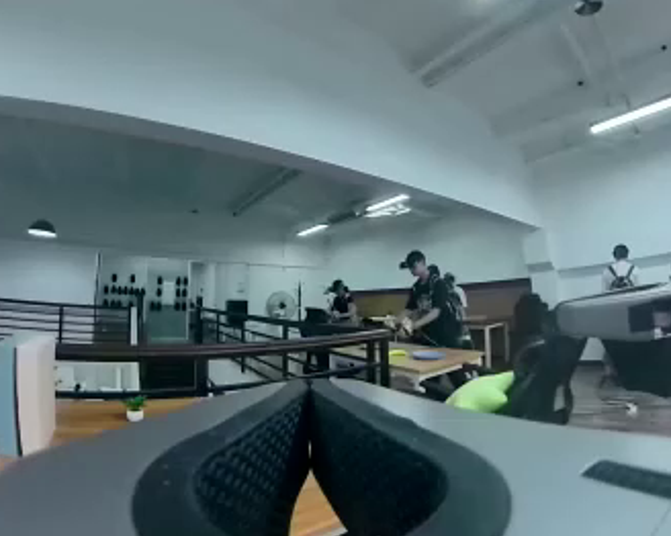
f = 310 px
How far away from the viewer does the point at (434,31) sit?
(A) 29.4 feet (B) 15.1 feet (C) 7.8 feet
C

What's the depth of the point at (264,148) in this frame?
(A) 5.7 feet (B) 2.9 feet (C) 1.5 feet (D) 10.9 feet
A

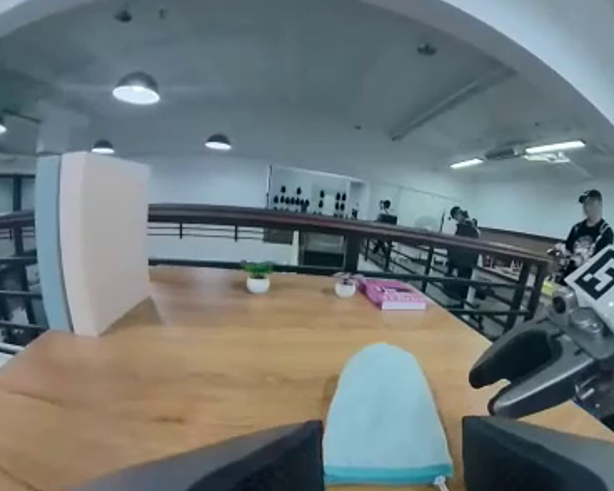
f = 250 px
How far away from the viewer does the point at (521,189) sit?
(A) 22.0 feet (B) 13.9 feet
B

What's the depth of the point at (184,301) in this frame?
(A) 1.1 feet (B) 2.1 feet
B

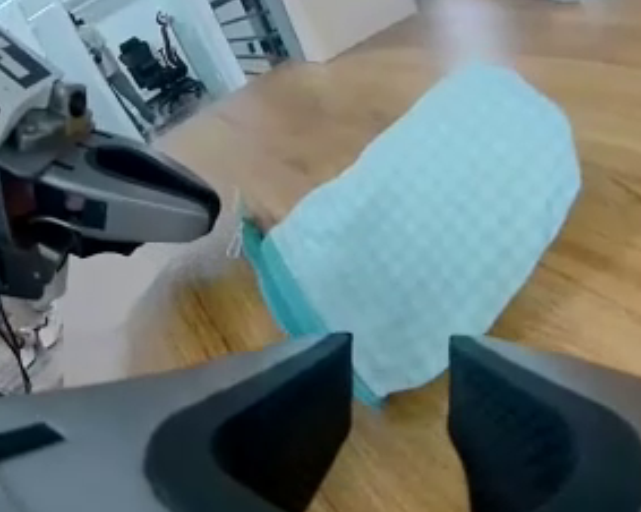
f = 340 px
How far away from the viewer does the point at (180,73) sit?
(A) 19.2 feet (B) 9.5 feet (C) 13.5 feet (D) 27.2 feet
C

What's the depth of the point at (426,53) in this frame?
(A) 0.3 feet (B) 0.4 feet (C) 1.2 feet (D) 0.7 feet
C

